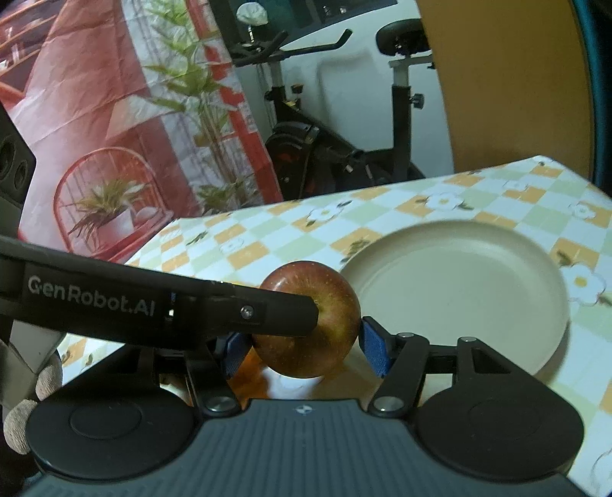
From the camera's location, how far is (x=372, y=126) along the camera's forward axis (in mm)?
1236

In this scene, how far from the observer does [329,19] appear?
1.111 m

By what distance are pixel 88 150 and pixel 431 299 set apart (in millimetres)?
1047

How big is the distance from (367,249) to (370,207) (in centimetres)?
15.7

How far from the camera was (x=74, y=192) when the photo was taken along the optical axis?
716 mm

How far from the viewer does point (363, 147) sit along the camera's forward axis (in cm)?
134.0

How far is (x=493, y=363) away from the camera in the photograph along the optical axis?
0.222 ft

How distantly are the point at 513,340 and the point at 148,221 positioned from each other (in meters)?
1.080

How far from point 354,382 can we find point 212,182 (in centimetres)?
106.4

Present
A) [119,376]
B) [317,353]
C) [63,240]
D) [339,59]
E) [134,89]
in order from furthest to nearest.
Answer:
1. [339,59]
2. [134,89]
3. [63,240]
4. [317,353]
5. [119,376]

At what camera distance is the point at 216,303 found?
0.221 feet

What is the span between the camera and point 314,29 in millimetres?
1191

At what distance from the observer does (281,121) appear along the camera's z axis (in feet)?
4.017

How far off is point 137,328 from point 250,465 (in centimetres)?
4.1

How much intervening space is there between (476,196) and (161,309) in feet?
1.342

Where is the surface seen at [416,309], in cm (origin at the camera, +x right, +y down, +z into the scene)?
(9.3, 4.8, 22.2)

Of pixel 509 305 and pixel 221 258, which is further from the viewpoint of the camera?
pixel 221 258

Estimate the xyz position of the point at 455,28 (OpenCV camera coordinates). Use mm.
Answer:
(278, -412, 349)

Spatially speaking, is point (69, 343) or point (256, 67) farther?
point (256, 67)

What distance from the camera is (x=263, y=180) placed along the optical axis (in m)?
1.251

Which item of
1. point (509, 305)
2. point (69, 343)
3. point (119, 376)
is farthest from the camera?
point (69, 343)

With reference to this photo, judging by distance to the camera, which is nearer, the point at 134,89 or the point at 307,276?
the point at 307,276

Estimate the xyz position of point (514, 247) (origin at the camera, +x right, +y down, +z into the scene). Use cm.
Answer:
(19.2, -0.3, 20.9)
